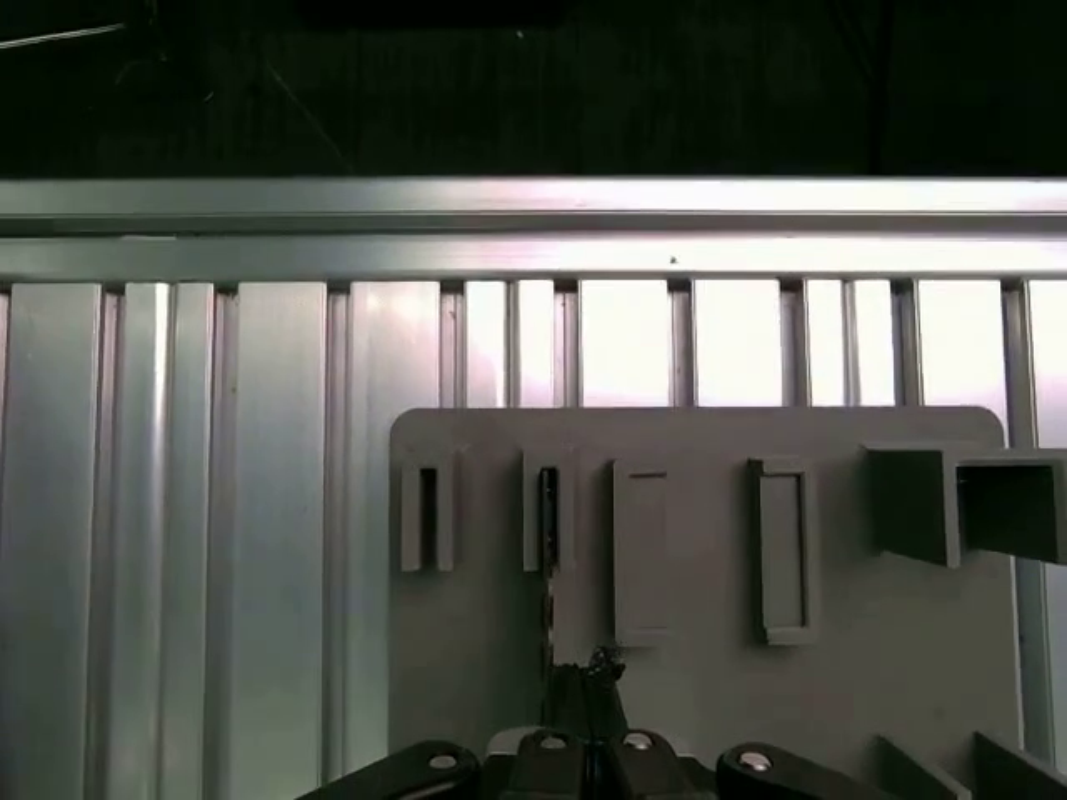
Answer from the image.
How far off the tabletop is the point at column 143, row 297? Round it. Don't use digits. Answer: zero centimetres
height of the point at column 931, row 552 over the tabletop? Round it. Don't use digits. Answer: four centimetres
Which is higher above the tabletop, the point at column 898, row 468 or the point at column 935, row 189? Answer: the point at column 898, row 468
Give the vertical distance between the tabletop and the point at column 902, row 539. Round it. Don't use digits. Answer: two centimetres
